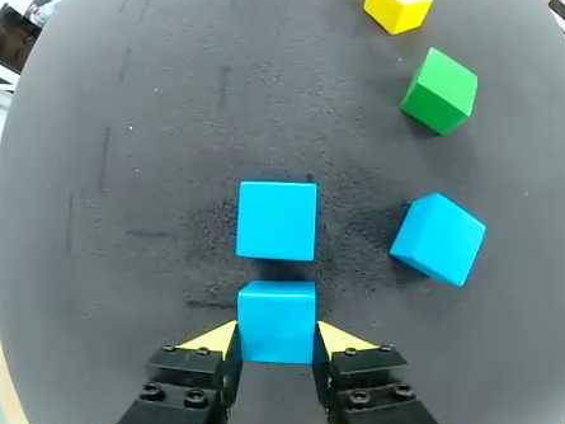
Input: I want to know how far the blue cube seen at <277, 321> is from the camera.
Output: Its depth is about 97 millimeters.
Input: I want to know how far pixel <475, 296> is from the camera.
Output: Its depth is about 120 millimeters.
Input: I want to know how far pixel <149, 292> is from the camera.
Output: Its depth is about 139 millimeters.
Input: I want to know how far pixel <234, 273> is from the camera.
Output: Its depth is about 135 millimeters.
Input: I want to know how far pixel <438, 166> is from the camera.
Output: Its depth is about 128 millimeters.
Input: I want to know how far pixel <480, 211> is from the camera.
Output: Its depth is about 123 millimeters.
